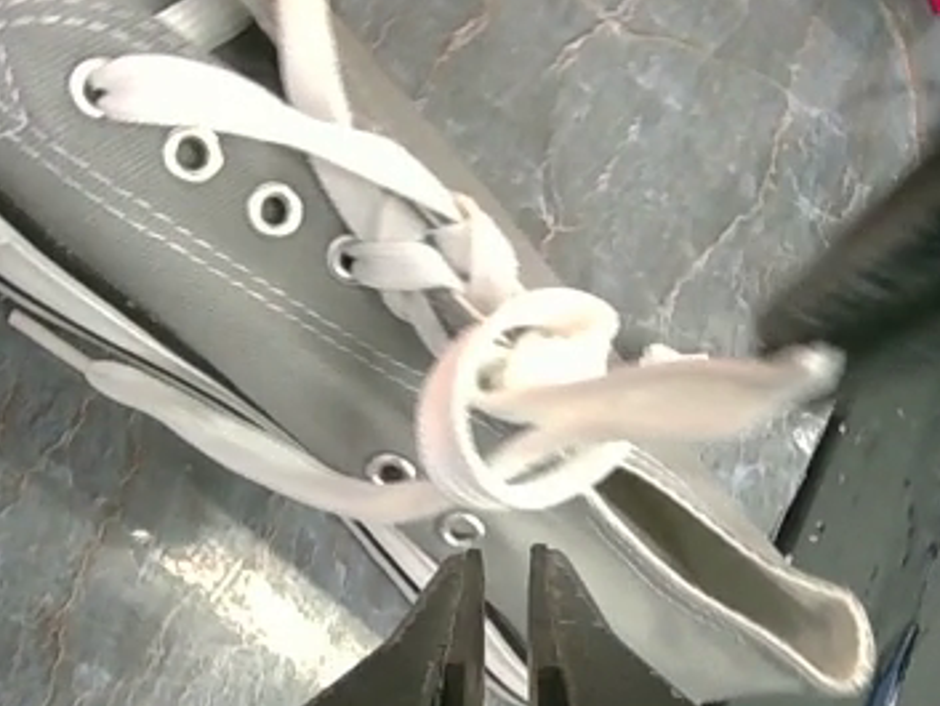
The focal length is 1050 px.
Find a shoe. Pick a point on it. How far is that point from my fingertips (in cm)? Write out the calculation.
Where the fingertips would meet: at (504, 577), depth ≈ 14.9 cm
Shoe: at (30, 9), depth ≈ 15.4 cm
Forward = object depth - fingertip depth = 15.4 - 14.9 = 0.5 cm
Right of the fingertips ≈ -7.0 cm
Down from the fingertips ≈ -8.4 cm
Total distance = √(forward² + right² + down²) = √(0.5² + (-7.0)² + (-8.4)²) = 10.9 cm
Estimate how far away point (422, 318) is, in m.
0.177
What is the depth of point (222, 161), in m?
0.171
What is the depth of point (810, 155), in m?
0.351
